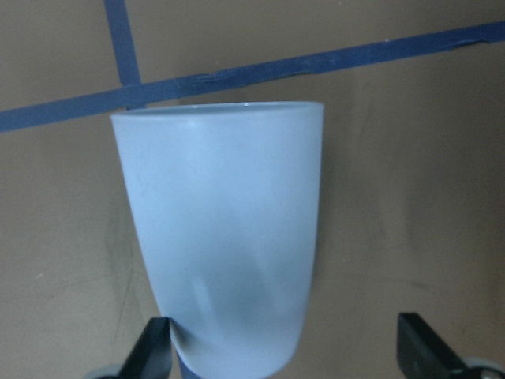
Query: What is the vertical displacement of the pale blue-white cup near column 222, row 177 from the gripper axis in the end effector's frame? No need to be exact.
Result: I'd say 0.07 m up.
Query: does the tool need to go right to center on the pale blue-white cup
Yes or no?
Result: No
